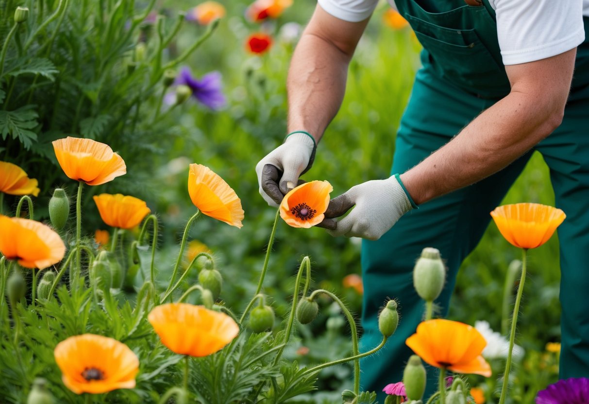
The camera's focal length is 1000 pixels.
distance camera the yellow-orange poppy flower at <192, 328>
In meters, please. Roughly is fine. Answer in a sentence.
Along the camera's viewing axis, the yellow-orange poppy flower at <192, 328> is 1.1 meters out.
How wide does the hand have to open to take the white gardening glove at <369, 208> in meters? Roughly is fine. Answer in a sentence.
In reality, the white gardening glove at <369, 208> is 0.1 meters wide.
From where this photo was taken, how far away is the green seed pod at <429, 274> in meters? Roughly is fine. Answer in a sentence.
From the viewpoint of this photo, the green seed pod at <429, 274> is 1.2 meters away.
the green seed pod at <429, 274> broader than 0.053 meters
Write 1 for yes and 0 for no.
0
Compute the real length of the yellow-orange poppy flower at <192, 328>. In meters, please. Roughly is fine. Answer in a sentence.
The estimate for the length of the yellow-orange poppy flower at <192, 328> is 0.1 meters.
